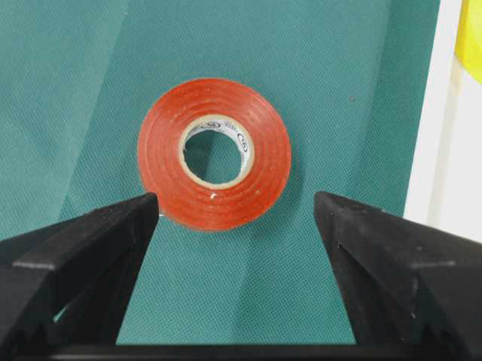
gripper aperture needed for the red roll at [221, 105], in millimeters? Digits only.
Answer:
73
